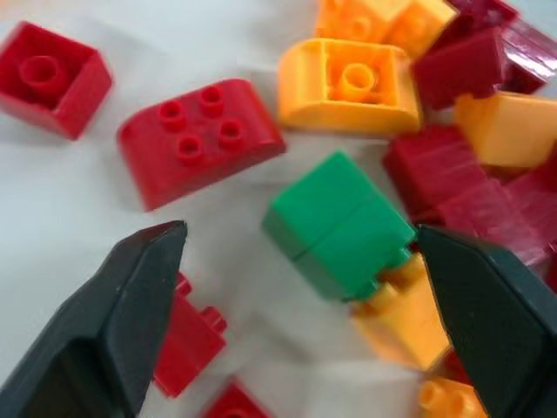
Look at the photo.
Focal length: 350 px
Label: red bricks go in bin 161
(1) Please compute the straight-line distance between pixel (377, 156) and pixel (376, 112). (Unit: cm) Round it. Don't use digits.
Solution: Two centimetres
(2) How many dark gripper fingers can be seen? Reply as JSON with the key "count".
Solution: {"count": 2}
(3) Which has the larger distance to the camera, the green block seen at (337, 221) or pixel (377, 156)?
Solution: Pixel (377, 156)
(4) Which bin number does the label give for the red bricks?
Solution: Bin 161
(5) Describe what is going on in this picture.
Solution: Toy building bricks in red, green and yellow-orange are scattered on a pale surface, with a crowded group on the right side. Dark gripper fingers reach in from the bottom corners, and much of the picture is slightly blurry.
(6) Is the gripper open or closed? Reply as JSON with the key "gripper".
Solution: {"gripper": "open"}
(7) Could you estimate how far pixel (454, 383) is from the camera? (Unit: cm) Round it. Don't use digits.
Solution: Eleven centimetres
